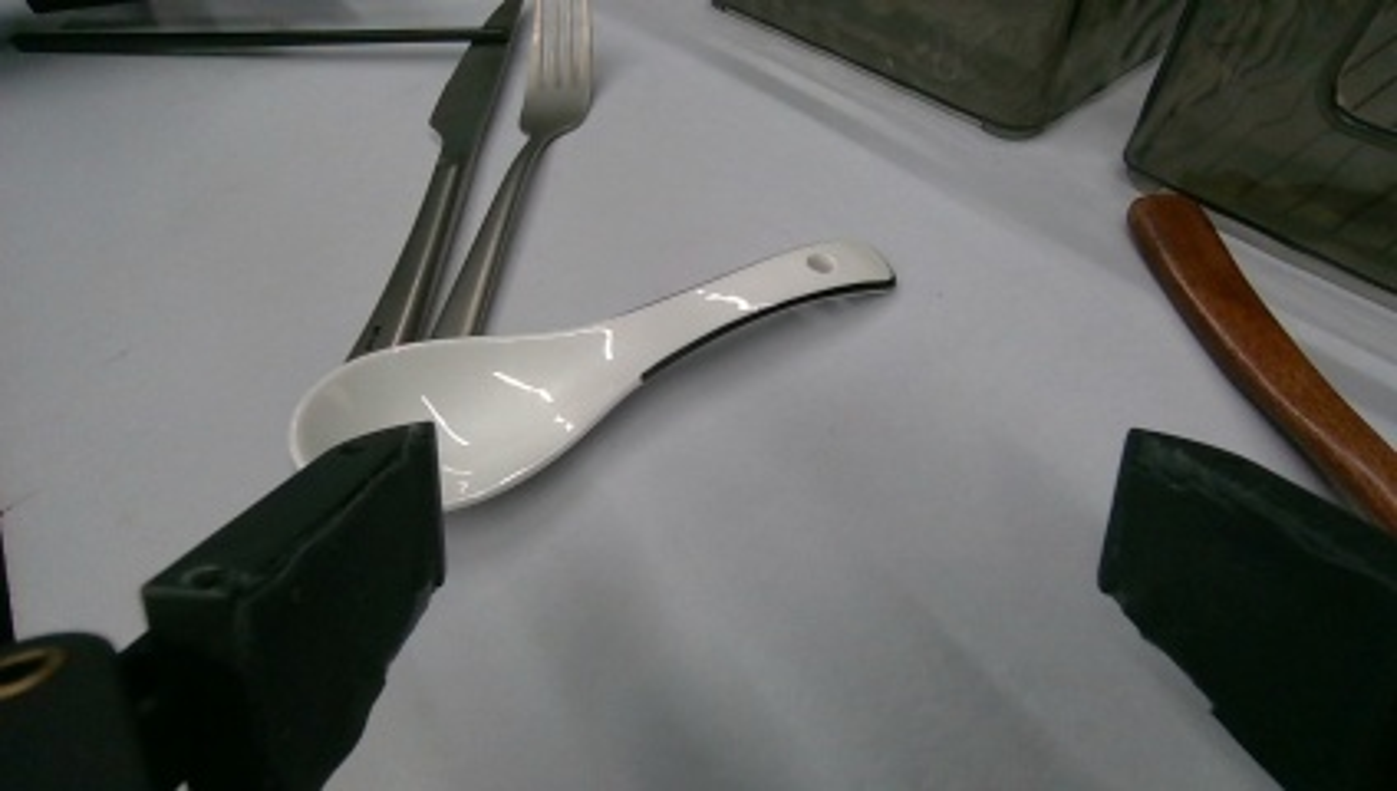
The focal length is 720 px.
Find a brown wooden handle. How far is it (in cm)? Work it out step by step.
Pixel: (1250, 344)
Endpoints: (1241, 387), (1293, 346)
Size in pixels = sqrt((1293 - 1241)^2 + (387 - 346)^2) = 66 px
True size ≈ 1.4 cm
Distance from the camera = focal length * true size / size in pixels = 720 * 1.4 / 66 = 15.3 cm
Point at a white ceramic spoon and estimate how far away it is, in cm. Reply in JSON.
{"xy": [512, 390], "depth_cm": 14.9}
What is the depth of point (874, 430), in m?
0.148
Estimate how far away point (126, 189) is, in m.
0.240
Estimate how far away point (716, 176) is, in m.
0.208
